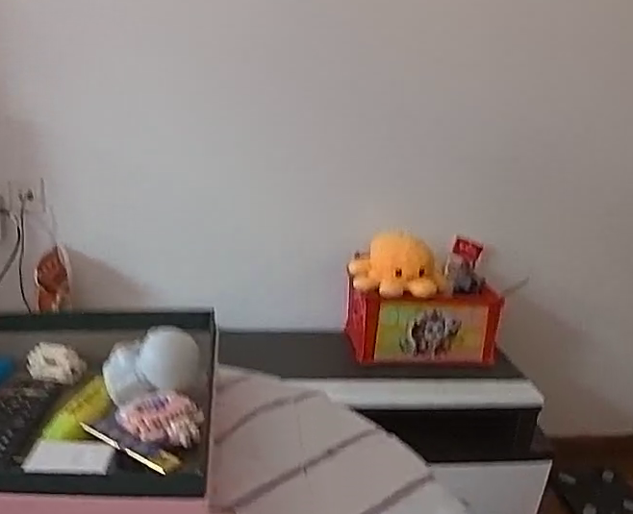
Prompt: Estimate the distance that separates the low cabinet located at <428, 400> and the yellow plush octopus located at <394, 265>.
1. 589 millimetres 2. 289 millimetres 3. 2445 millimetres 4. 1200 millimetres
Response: 2.

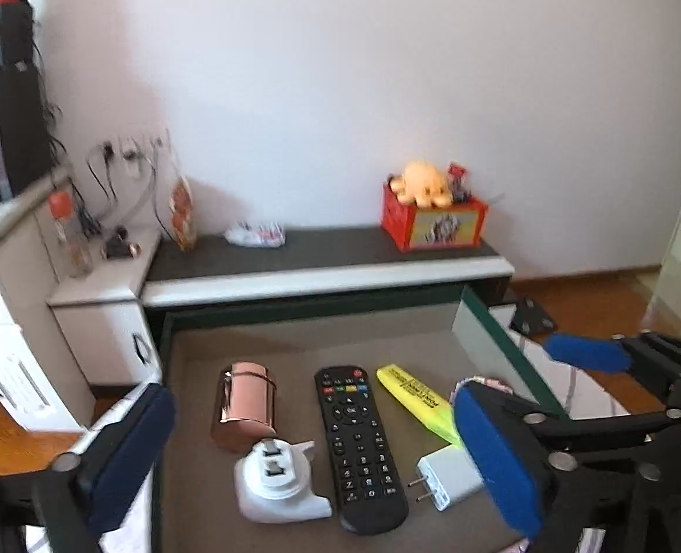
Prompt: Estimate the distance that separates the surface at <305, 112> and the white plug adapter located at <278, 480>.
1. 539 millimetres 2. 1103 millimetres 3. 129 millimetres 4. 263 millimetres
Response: 2.

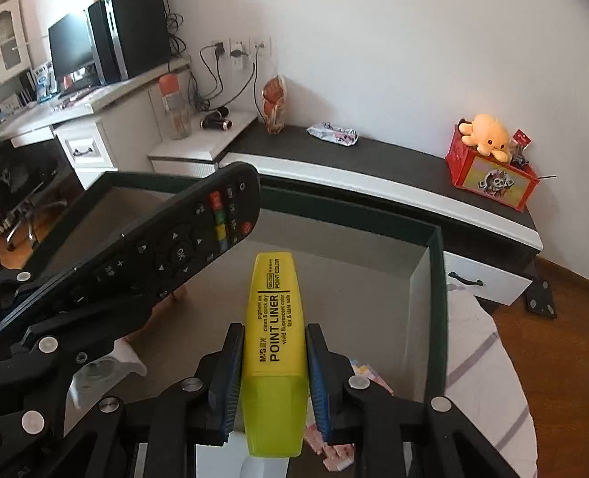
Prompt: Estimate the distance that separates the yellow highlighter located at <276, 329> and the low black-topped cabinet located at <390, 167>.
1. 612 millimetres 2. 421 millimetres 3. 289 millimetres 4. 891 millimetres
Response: 4.

